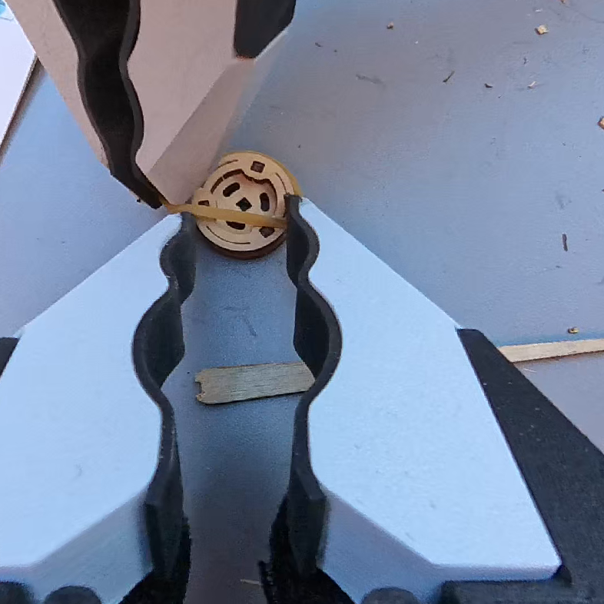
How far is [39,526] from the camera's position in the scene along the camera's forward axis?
6.7 cm

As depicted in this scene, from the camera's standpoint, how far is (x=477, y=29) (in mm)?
171

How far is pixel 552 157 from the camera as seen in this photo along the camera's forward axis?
0.17m

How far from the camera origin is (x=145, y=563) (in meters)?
0.07
